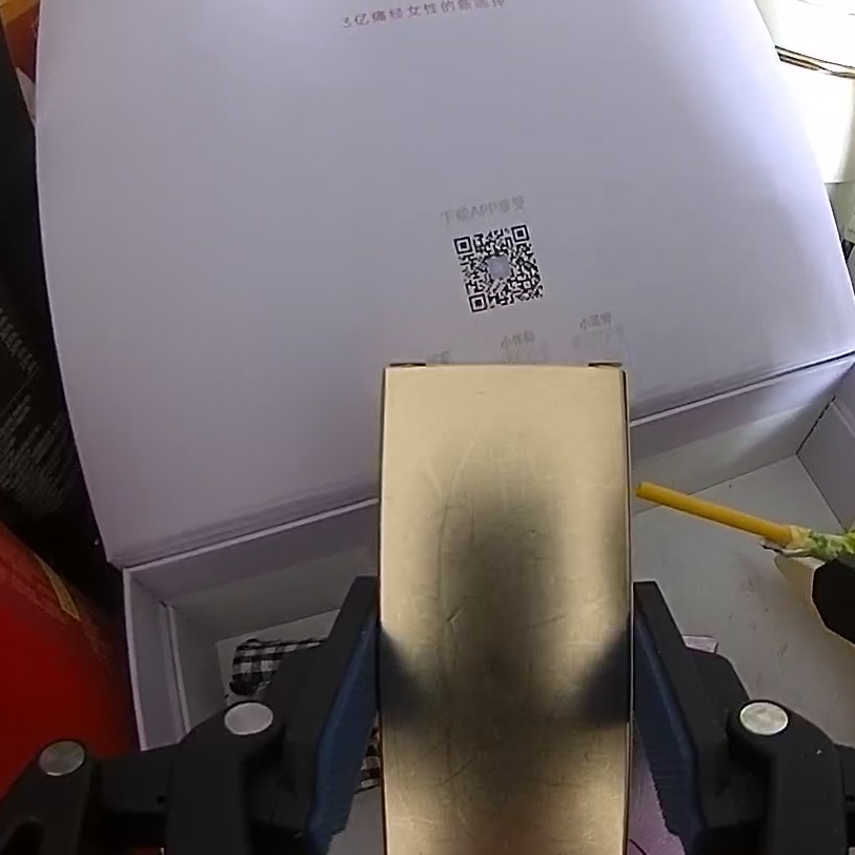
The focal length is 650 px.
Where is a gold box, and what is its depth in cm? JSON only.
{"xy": [504, 472], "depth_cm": 10.9}
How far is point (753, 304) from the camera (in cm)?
16.7
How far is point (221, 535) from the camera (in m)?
0.140
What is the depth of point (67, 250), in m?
0.129
